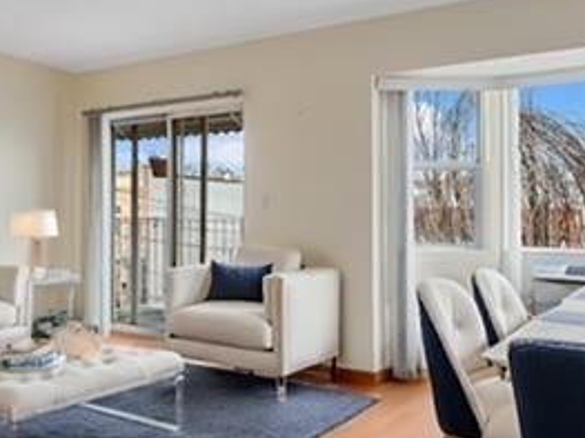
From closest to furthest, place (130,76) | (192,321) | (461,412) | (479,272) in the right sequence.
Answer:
1. (461,412)
2. (479,272)
3. (192,321)
4. (130,76)

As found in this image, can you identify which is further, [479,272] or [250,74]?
[250,74]

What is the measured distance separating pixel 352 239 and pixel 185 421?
1.79 m

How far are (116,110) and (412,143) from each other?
2804 millimetres

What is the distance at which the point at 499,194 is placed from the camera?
4994 millimetres

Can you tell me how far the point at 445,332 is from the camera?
2438 mm

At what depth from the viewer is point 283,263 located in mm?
4971

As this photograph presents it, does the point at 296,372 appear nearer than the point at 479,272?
No

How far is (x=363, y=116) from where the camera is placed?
4822 mm

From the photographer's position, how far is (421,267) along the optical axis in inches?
202

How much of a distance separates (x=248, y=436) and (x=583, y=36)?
9.67ft

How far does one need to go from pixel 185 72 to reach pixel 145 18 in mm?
859

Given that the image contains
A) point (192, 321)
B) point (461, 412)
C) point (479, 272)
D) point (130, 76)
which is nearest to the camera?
point (461, 412)

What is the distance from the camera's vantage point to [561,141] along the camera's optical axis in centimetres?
492

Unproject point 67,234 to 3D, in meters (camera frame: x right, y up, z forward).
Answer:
(-2.17, -0.15, 6.44)

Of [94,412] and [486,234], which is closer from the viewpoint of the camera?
[94,412]

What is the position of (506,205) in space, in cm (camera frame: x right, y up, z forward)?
(150, 10, 497)

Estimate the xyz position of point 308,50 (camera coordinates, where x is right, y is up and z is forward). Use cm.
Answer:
(11, 127, 508)

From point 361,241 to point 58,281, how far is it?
102 inches

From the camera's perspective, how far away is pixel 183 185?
6.12m

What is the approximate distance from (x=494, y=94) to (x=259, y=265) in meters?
2.09

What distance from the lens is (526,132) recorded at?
197 inches

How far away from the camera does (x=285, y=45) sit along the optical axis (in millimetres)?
5180
